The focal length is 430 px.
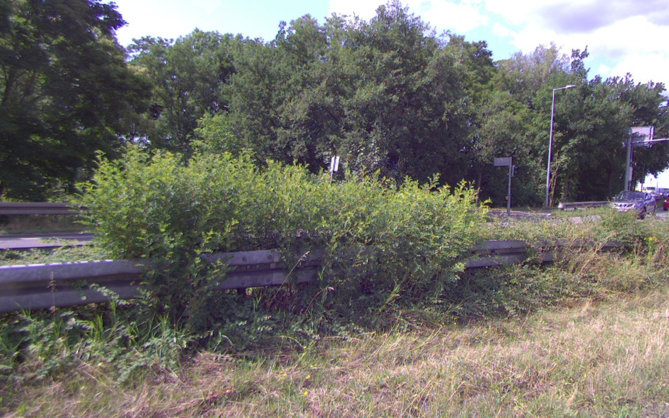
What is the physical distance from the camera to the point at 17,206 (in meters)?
11.9

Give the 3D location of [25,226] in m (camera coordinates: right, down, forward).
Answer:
(-8.19, 0.45, 11.78)

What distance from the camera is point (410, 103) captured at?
23364 mm

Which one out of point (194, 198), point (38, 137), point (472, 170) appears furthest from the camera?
point (472, 170)

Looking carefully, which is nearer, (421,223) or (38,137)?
(421,223)

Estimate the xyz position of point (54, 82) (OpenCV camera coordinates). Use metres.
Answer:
(-8.24, -3.58, 12.85)

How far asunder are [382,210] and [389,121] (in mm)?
17988

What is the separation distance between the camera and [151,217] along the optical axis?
323cm

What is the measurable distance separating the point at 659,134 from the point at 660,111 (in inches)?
168

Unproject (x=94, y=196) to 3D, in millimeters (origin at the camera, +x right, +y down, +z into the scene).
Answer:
(-1699, -88, 3113)

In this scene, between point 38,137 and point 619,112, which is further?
point 619,112

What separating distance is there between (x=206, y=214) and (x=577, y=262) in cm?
432

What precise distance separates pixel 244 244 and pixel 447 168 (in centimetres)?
2819

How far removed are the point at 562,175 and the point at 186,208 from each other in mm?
37564

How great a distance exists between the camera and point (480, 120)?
27781 mm

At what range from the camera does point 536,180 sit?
38.4 metres

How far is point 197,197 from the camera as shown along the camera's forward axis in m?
3.62

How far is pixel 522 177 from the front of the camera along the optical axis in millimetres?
31360

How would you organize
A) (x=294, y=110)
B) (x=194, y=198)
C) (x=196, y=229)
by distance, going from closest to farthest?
(x=196, y=229) < (x=194, y=198) < (x=294, y=110)

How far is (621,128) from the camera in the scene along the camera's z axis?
111 feet

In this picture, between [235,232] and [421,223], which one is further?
[421,223]

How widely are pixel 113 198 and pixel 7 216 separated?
12825 mm

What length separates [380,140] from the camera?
2070 centimetres
